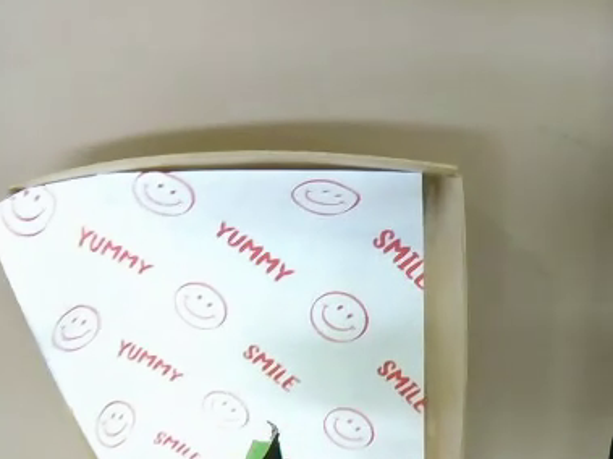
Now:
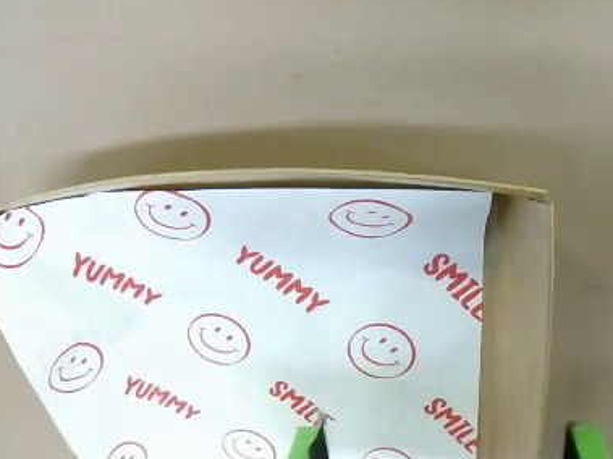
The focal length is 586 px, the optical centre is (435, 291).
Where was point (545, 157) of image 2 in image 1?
[473, 147]
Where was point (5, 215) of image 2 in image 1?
[24, 192]
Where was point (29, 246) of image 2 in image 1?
[43, 219]
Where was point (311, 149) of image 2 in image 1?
[280, 142]
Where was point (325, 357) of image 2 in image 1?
[291, 323]
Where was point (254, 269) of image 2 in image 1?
[231, 242]
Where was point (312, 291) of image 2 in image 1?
[280, 262]
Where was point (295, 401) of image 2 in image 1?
[265, 363]
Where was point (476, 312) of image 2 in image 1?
[418, 282]
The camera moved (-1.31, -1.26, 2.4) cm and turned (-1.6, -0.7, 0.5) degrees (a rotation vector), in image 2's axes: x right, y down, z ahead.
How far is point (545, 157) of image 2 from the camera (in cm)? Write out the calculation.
Same point in image 1: (473, 147)
Lens distortion: small
With the camera's turn undone = (473, 147) rotated by (1.6, 0.7, -0.5) degrees = (479, 129)
Parallax in x = 479 − 545 = -66 px
Pixels from centre = 479 − 435 = 44 px
Depth = (focal length × move right − pixels from centre × move ahead) / parallax = (586 × (-1.31) − 44 × 2.4) / (-66) = (-767.66 − 105.6) / (-66) = -873.26 / (-66) = 13.2 cm
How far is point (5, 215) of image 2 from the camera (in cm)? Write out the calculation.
Same point in image 1: (24, 192)
Lens distortion: too large to triangulate
Estimated depth ≈ 11.1 cm
